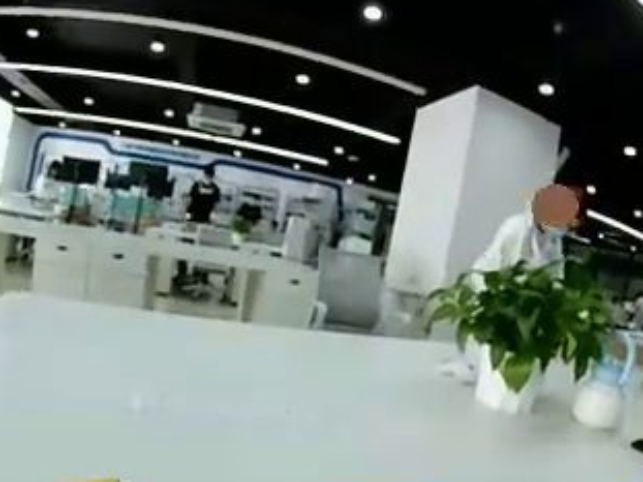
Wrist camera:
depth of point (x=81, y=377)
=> Around 60.5cm.
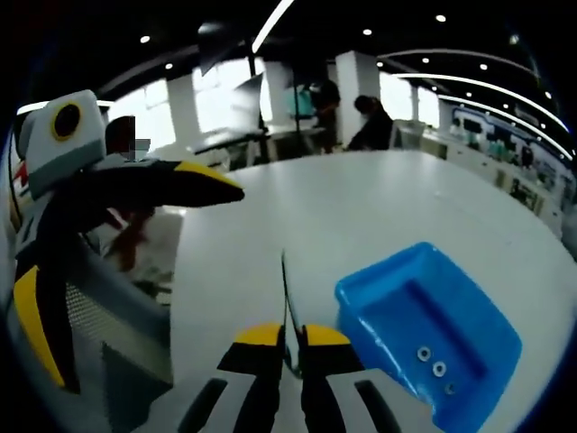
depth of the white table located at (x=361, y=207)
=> Around 34.4cm.
